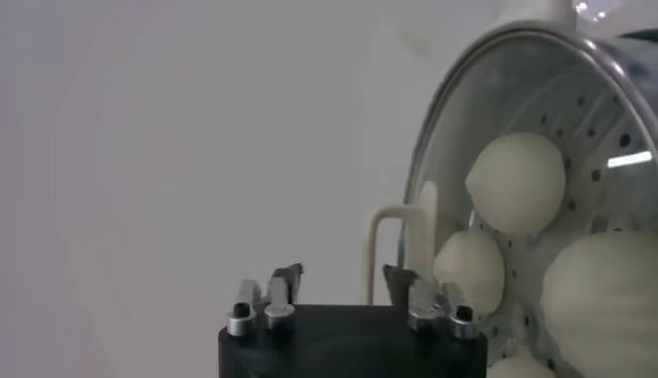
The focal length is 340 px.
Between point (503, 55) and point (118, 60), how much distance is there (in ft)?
1.923

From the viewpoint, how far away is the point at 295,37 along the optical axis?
0.583 m

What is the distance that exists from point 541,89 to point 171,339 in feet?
1.889

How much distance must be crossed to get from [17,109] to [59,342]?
0.378 m

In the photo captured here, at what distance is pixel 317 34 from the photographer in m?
0.586

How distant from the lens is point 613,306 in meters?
0.162

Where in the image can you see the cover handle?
(417, 238)

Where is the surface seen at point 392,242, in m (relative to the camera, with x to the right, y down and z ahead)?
(0.103, 0.079, 0.556)

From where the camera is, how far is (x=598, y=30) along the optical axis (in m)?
0.396

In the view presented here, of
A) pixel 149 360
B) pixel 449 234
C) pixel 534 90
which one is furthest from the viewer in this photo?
pixel 149 360

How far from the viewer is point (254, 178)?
55.6 centimetres

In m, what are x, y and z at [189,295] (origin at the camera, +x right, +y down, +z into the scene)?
(-0.220, 0.159, 0.533)

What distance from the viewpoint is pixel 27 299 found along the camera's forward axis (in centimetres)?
52.1

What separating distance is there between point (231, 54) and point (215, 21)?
67 mm

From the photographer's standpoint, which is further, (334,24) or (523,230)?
(334,24)

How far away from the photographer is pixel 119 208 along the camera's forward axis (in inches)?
21.28

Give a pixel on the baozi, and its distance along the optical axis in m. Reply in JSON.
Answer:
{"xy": [516, 184], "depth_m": 0.246}

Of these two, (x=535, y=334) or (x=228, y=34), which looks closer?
(x=535, y=334)

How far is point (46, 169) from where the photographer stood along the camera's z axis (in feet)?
1.761
